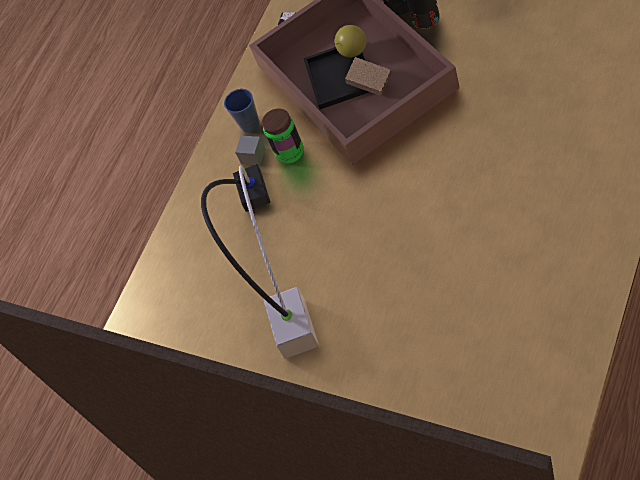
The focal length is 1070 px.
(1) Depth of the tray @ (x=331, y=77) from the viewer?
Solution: About 2.47 m
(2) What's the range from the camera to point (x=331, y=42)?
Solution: About 2.53 m
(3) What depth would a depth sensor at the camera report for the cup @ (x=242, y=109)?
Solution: About 2.46 m
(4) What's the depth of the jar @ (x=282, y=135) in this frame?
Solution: About 2.29 m
